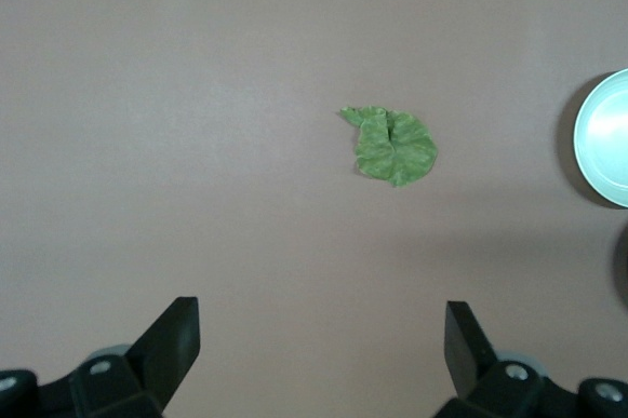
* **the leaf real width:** 105mm.
